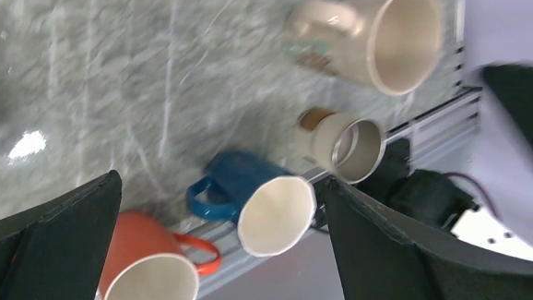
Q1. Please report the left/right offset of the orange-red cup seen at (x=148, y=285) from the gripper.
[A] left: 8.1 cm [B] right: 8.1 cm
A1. A

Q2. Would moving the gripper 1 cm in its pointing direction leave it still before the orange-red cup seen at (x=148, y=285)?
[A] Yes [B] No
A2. A

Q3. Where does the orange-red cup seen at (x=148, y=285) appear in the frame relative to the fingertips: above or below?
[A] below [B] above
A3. A

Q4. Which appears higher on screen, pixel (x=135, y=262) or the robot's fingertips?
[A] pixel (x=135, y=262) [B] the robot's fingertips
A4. B

